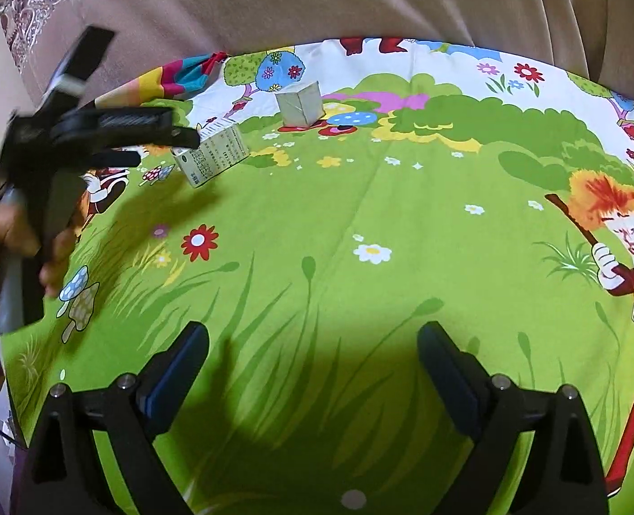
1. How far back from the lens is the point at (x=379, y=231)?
6.4 inches
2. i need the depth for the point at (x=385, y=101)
11.3 inches
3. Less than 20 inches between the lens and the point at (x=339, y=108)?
Yes
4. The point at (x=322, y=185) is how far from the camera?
8.0 inches
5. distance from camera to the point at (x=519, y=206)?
5.8 inches
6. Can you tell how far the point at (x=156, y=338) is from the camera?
5.8 inches
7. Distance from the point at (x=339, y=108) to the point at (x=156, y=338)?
11.9 inches
